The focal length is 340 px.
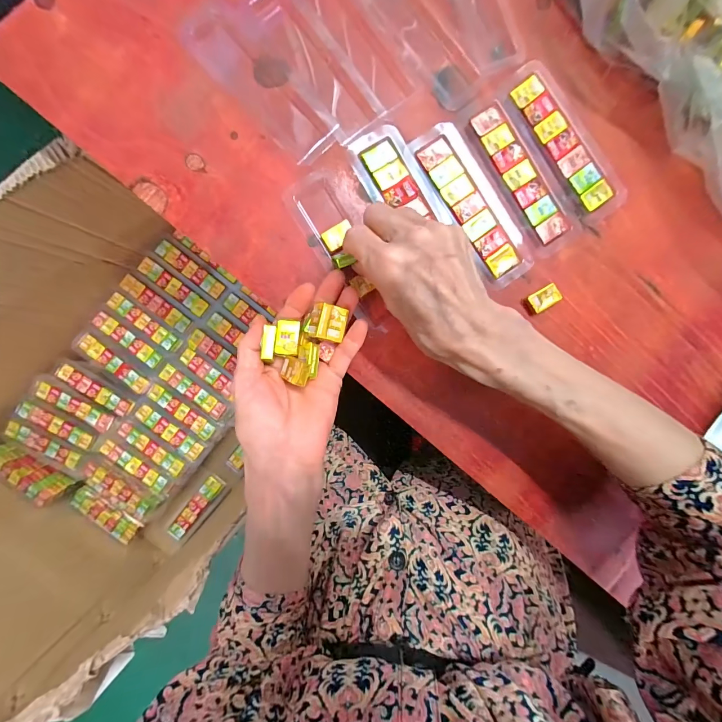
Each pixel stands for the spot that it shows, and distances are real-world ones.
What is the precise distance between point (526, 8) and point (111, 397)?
705 mm

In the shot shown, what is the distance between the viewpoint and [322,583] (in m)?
0.324

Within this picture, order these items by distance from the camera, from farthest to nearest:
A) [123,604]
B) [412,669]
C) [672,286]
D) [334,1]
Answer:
[123,604]
[672,286]
[334,1]
[412,669]

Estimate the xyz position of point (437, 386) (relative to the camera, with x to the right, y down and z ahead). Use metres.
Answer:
(0.066, 0.022, 0.294)

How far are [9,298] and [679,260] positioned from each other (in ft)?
2.417

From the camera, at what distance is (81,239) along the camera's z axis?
1.464 feet

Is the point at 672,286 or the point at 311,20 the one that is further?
the point at 672,286

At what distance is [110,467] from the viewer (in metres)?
0.556

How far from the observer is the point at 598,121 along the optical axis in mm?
290

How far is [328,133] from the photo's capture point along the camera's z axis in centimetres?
27.4

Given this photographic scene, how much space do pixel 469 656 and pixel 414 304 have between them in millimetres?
281

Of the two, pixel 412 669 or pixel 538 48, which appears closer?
pixel 412 669

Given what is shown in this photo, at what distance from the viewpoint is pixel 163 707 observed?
240 millimetres

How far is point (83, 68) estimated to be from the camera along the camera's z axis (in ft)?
0.864

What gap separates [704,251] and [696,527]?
9.20 inches

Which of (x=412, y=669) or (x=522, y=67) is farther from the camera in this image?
(x=522, y=67)

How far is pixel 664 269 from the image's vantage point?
29.7 cm

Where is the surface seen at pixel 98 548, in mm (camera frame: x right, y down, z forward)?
(-437, 311, 565)

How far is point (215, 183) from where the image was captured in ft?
0.900

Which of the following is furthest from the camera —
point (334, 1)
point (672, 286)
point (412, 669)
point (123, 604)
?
point (123, 604)

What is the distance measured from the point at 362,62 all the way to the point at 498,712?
0.462m

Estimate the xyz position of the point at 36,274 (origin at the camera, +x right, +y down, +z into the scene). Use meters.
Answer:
(-0.416, -0.111, 0.437)

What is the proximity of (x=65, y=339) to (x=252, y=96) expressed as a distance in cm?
50.0
